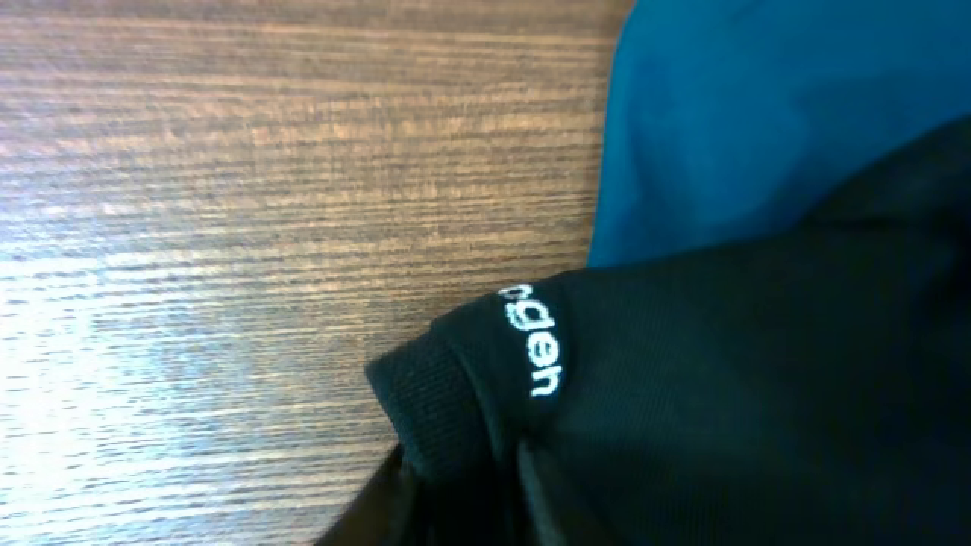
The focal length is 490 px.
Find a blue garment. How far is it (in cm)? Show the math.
Position in the image: (759, 105)
Edge pixels: (604, 133), (920, 133)
Apparent span = 920 - 604 = 316 px
Actual span: about 7.8 cm
Distance = focal length * actual span / apparent span = 490 * 7.8 / 316 = 12.1 cm
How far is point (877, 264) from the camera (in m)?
0.108
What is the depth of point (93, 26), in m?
0.113
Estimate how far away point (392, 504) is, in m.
0.064
